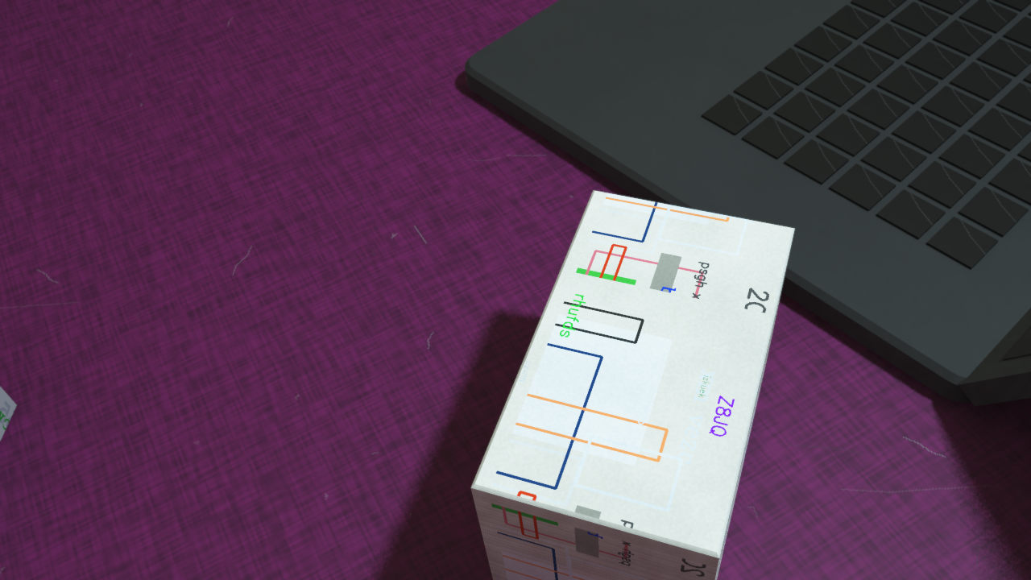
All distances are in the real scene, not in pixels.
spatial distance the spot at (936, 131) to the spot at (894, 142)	0.017 m
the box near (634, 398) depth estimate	0.228 m
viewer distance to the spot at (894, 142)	0.348 m
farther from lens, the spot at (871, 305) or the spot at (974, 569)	the spot at (871, 305)
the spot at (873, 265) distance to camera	0.315 m
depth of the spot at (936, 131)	0.350 m
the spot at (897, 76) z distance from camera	0.370 m
